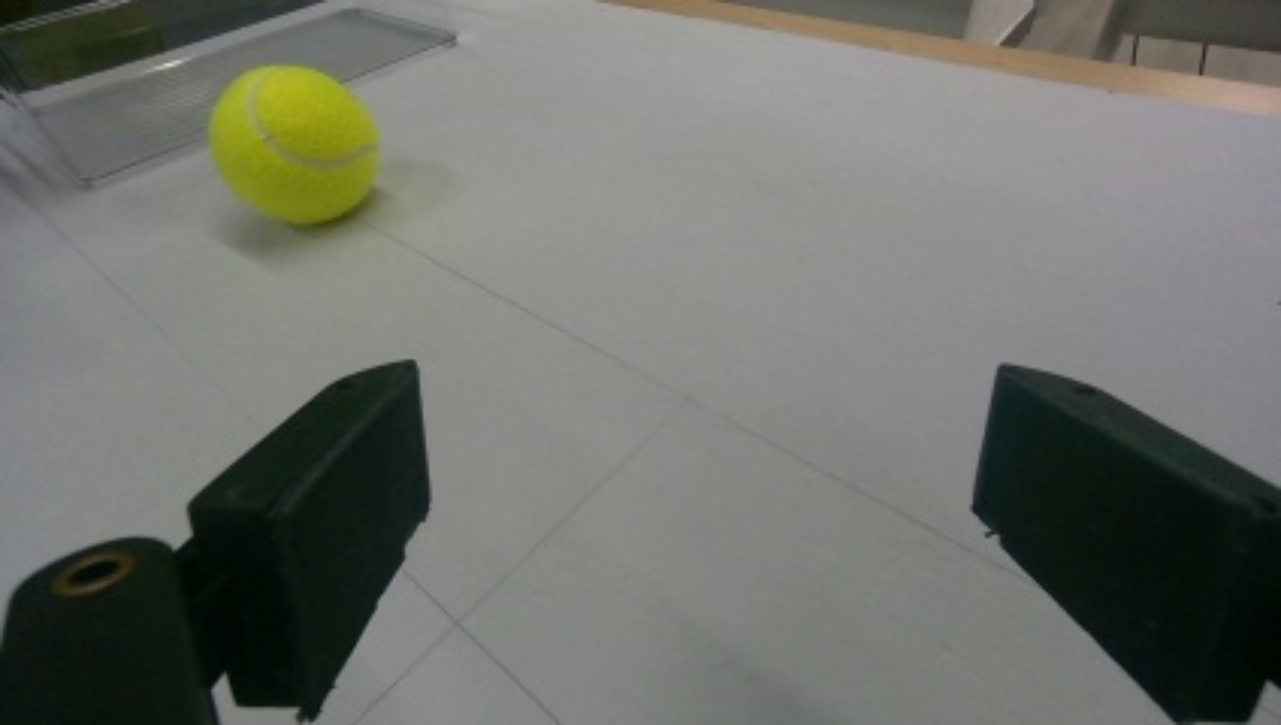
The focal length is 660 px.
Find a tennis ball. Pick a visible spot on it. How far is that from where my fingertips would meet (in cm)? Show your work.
Where the fingertips would meet: pixel (691, 400), depth ≈ 11.2 cm
Tennis ball: pixel (291, 125), depth ≈ 26.4 cm
Ahead = object depth - fingertip depth = 26.4 - 11.2 = 15.2 cm
Right of the fingertips ≈ -15.0 cm
Down from the fingertips ≈ -10.2 cm
Total distance = sqrt(ahead^2 + right^2 + down^2) = sqrt(15.2^2 + (-15.0)^2 + (-10.2)^2) = 23.7 cm
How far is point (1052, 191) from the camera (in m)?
0.279
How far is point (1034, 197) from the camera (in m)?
0.276
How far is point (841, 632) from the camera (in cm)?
15.3
